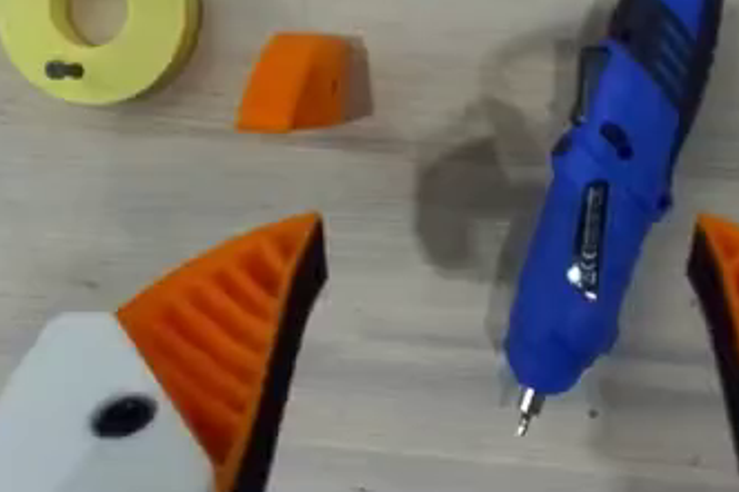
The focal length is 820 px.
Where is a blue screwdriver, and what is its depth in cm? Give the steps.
Location: (619, 197)
Edges: (550, 166), (669, 203)
Apparent span = √((669 - 550)² + (203 - 166)²) = 125 px
Real span ≈ 5.3 cm
Distance from the camera = focal length · real span / apparent span = 820 · 5.3 / 125 = 34.8 cm
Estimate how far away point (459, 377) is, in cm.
39.6
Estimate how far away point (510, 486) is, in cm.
40.1
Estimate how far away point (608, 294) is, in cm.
34.6
